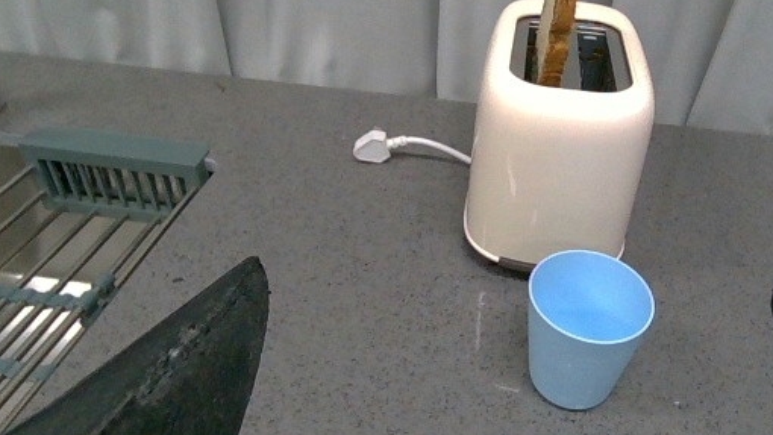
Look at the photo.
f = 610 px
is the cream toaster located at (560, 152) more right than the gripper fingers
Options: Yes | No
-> Yes
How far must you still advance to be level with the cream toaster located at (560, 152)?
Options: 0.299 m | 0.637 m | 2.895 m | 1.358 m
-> 0.299 m
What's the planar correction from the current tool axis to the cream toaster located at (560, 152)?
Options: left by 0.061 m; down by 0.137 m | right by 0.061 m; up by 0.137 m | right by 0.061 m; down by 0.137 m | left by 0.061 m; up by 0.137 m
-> right by 0.061 m; down by 0.137 m
